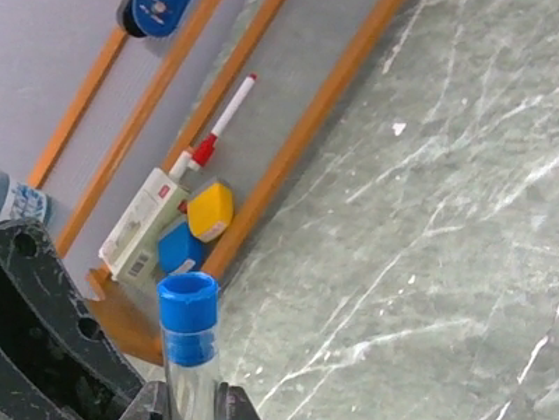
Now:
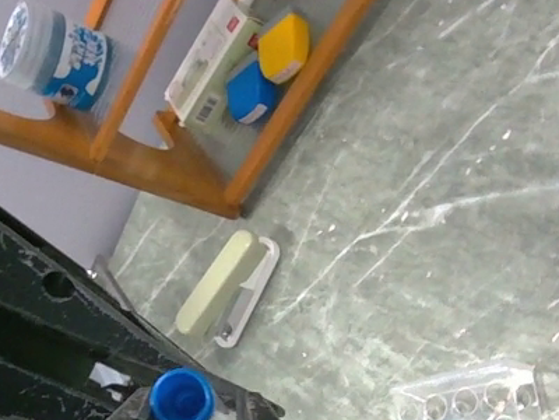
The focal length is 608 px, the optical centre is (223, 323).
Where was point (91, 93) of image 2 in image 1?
hidden
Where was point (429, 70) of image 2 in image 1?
[340, 229]
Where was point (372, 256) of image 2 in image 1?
[299, 395]
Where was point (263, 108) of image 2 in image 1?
[191, 263]
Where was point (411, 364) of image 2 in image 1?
out of view
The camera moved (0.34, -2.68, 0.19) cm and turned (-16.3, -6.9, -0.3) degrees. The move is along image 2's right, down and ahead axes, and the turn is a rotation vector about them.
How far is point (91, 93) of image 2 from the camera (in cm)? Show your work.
In image 1: hidden, so can't triangulate
Depth by eye ≈ 48.2 cm
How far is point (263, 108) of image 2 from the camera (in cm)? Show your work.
In image 1: (191, 263)
Lens distortion: small
Without the rotation = (191, 263) rotated by (16.3, 6.9, 0.3) degrees = (266, 78)
Parallax in y = 78 − 108 = -30 px
Pixels from centre = 78 − 323 = -245 px
Depth = (focal length × move down − pixels from centre × move ahead) ÷ parallax = (608 × (-2.68) − (-245) × 0.19) ÷ (-30) = (-1629.44 − (-46.55)) ÷ (-30) = -1582.89 ÷ (-30) = 52.8 cm
